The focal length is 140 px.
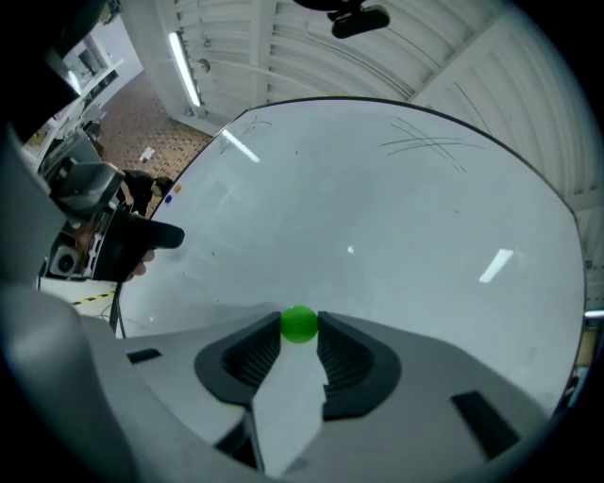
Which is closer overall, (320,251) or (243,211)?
(320,251)

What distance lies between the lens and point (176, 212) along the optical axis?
0.891 feet

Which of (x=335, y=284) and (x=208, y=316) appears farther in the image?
(x=208, y=316)

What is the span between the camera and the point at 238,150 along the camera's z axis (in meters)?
0.29

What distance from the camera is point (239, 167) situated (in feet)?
0.82

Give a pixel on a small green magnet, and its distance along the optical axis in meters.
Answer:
(299,324), 0.104 meters

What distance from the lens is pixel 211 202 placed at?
9.20 inches

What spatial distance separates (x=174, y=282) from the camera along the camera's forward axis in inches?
7.51

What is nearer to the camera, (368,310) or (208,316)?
(368,310)

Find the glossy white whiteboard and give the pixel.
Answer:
(377, 216)

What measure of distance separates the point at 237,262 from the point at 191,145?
129.96 inches

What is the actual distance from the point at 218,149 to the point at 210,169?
9.8 cm

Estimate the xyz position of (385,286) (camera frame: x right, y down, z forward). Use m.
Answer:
(0.077, 0.043, 0.117)

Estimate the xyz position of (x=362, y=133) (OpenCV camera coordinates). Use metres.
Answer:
(0.104, -0.183, 0.200)

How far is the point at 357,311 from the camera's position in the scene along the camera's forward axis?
116mm

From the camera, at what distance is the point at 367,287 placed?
0.12 meters

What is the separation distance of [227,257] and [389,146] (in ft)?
0.93

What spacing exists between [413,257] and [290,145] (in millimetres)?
257

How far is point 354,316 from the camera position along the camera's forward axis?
115mm
